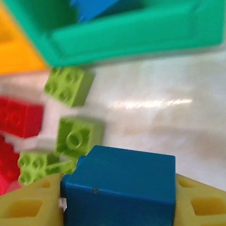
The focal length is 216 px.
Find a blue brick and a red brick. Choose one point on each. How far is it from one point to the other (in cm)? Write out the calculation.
Blue brick: at (120, 191), depth: about 6.7 cm
Red brick: at (10, 115), depth: about 20.2 cm
Gap in the image plane: about 9.9 cm
Depth gap = 20.2 - 6.7 = 13.5 cm
Straight-line distance = sqrt(gap in the image plane^2 + depth gap^2) = sqrt(9.9^2 + 13.5^2) = 16.7 cm
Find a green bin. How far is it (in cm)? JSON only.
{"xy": [120, 26], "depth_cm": 12.9}
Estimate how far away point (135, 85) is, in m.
0.171
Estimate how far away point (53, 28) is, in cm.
15.3
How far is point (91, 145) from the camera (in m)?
0.167
